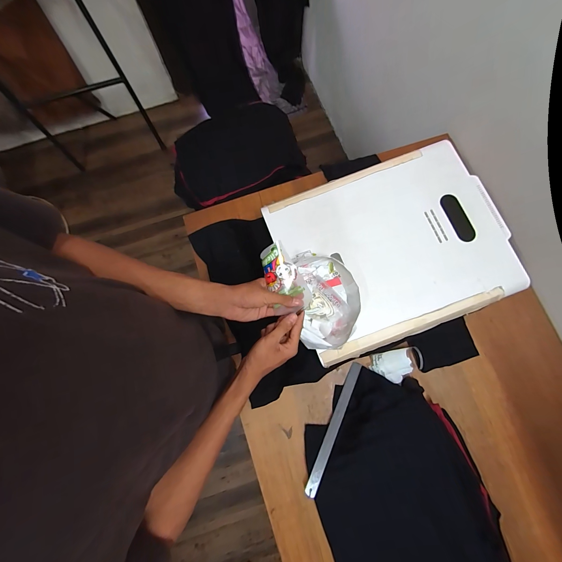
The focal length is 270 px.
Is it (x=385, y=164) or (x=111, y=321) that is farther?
(x=385, y=164)

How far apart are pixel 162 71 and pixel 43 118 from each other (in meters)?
0.728

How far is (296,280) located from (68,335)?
34.7 cm

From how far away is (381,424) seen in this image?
0.631 metres

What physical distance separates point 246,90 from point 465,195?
5.855ft

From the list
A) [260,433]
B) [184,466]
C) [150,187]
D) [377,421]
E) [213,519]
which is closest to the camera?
[184,466]

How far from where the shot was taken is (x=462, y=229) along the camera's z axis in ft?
2.035

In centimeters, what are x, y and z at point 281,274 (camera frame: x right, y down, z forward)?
(0.2, -1.3, 49.6)

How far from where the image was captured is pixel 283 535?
2.181ft

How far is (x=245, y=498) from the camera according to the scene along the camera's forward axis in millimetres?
1344

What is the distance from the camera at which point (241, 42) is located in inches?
63.76

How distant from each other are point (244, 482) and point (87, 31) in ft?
7.479

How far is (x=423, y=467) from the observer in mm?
675

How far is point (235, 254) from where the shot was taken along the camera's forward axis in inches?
30.20

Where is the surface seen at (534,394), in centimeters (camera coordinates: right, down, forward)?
(68.0, 30.6, 71.4)

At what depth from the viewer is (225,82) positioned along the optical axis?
180.9cm

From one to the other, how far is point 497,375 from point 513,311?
185 mm

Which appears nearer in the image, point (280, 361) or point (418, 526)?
point (280, 361)

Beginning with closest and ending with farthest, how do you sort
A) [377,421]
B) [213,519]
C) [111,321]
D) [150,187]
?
[111,321] < [377,421] < [213,519] < [150,187]

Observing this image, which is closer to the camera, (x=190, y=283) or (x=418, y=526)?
(x=190, y=283)

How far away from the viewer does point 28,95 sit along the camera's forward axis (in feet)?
4.535

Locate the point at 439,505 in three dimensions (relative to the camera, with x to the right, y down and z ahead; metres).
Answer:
(0.385, 0.545, 0.644)

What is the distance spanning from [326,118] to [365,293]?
165.4 cm
